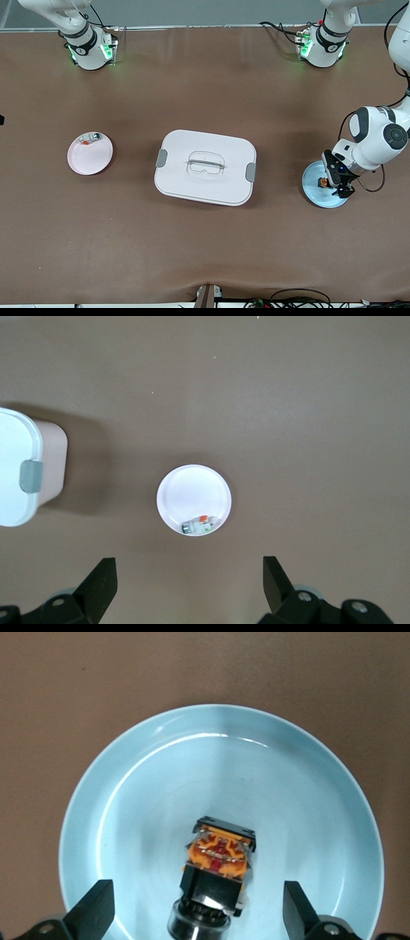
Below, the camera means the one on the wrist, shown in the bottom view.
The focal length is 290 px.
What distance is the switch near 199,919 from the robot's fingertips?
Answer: ~1.5 cm
